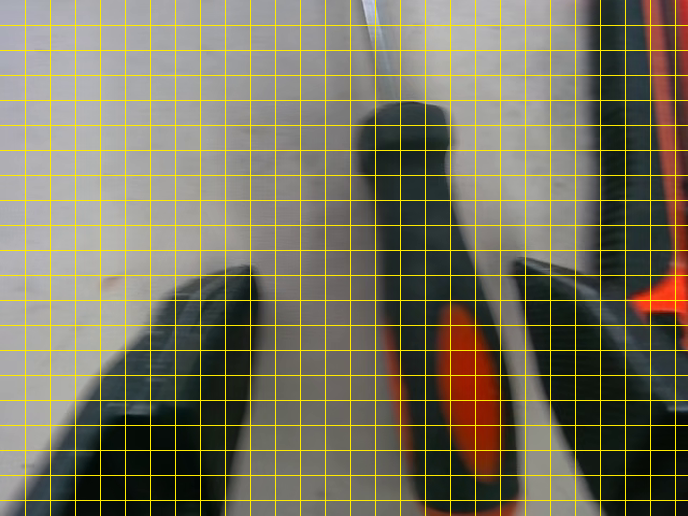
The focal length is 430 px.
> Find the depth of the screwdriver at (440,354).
~8.5 cm
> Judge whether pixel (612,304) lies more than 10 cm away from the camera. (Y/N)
N
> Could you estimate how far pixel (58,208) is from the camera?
~9.7 cm
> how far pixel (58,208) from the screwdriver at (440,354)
~9.2 cm
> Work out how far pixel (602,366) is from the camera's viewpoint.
~6.5 cm
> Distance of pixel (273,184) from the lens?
~10.3 cm
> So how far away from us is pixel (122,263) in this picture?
~9.7 cm
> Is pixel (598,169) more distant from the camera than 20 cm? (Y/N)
N
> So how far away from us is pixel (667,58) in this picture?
~10.6 cm
